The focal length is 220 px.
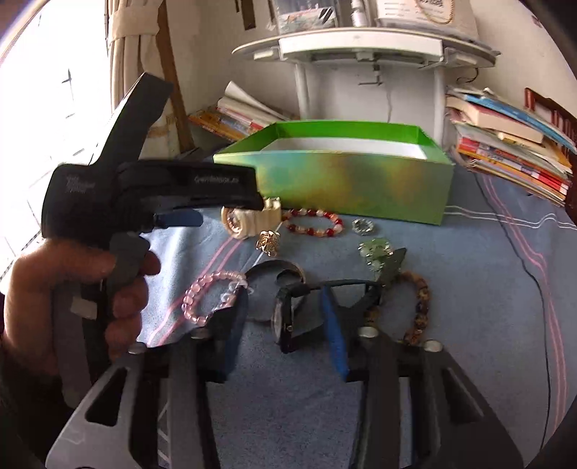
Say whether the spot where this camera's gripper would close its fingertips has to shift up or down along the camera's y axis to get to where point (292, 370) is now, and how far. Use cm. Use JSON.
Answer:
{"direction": "down", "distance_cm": 4.7}

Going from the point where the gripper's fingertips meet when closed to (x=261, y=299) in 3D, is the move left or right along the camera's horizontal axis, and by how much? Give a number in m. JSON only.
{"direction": "left", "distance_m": 0.019}

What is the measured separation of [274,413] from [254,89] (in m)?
0.72

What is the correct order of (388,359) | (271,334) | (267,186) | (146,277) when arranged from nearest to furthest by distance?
(388,359), (271,334), (146,277), (267,186)

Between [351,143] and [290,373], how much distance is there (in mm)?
371

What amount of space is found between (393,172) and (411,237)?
0.221ft

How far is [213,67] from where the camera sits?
543mm

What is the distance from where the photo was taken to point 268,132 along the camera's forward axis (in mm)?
375

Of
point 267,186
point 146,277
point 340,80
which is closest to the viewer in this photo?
point 146,277

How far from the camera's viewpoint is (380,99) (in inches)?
18.34

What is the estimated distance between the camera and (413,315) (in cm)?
13.3

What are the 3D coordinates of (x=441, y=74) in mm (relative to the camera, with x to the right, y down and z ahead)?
(351, -359, 302)

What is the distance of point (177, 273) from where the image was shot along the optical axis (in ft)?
0.65

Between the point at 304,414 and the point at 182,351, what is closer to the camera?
the point at 182,351

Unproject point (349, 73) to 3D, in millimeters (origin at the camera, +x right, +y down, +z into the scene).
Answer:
(169, -422, 449)

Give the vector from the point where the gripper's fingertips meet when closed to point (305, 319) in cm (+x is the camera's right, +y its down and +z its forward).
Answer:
(1.3, 2.3, 2.0)

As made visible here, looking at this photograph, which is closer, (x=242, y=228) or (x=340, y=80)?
(x=242, y=228)

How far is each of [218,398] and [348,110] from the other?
64.1cm

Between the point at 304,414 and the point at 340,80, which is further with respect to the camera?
the point at 340,80

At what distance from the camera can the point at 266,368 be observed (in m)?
0.12

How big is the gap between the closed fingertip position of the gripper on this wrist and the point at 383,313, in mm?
73

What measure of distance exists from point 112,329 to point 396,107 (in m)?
0.66

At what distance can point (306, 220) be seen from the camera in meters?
0.24

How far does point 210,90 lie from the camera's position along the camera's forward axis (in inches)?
22.28

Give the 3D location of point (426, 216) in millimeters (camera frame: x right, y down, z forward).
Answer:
(151, -19, 202)

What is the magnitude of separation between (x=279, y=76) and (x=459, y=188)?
543 millimetres

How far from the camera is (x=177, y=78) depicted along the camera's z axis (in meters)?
0.43
